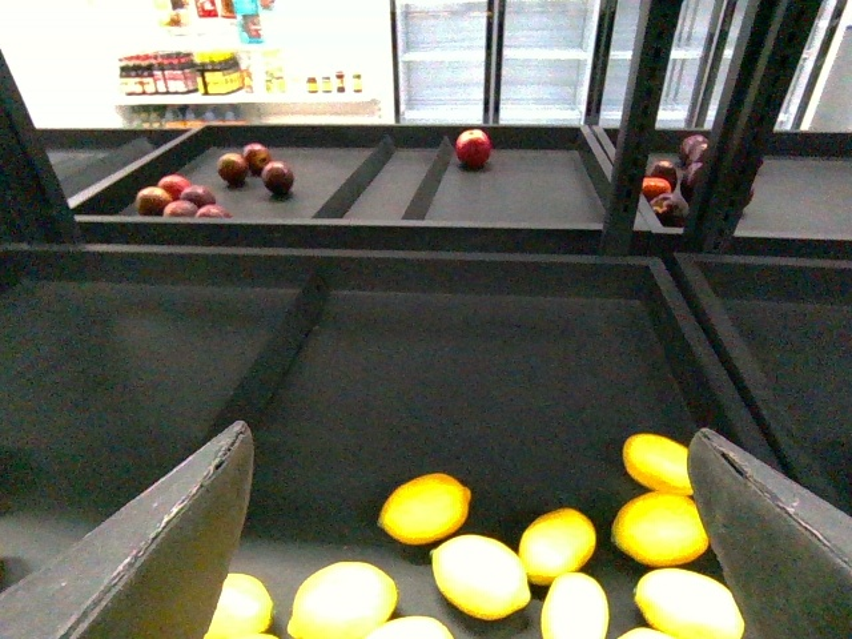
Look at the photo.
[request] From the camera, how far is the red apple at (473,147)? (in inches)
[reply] Its depth is about 57.7 in.
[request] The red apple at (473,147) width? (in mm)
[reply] Around 101 mm across.
